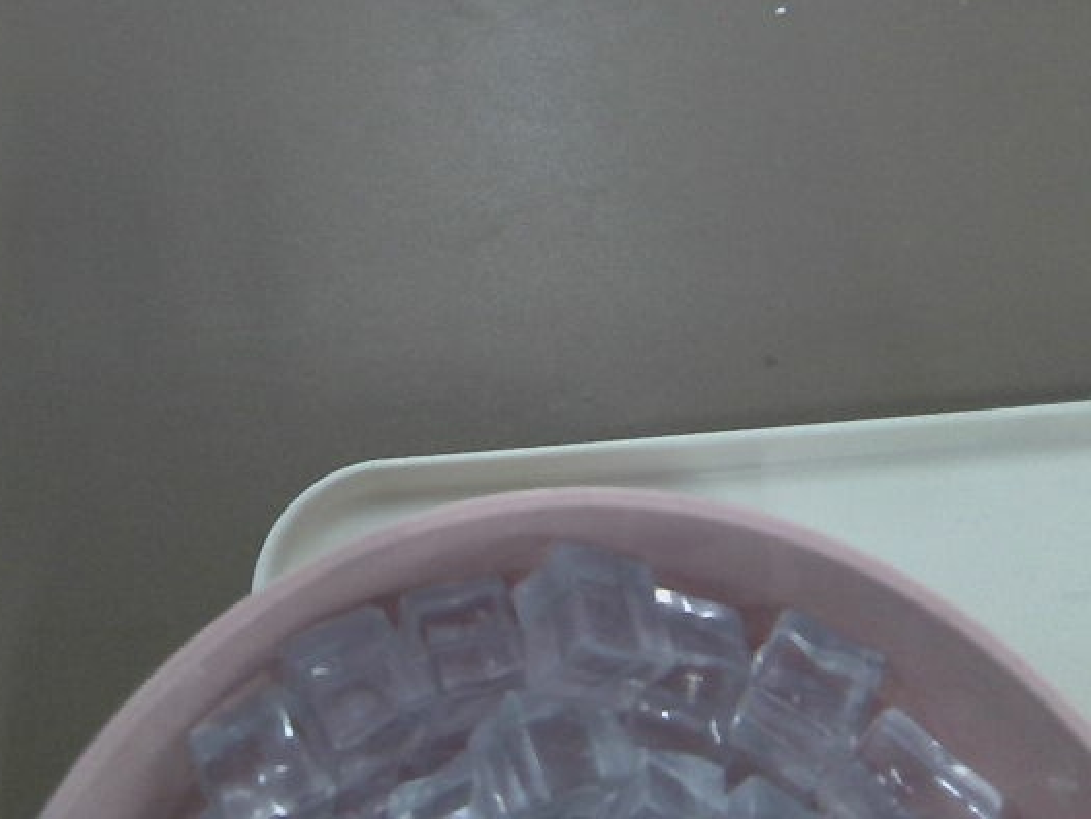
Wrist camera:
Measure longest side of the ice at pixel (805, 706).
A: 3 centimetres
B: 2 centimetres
A
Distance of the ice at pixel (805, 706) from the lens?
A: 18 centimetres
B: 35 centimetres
A
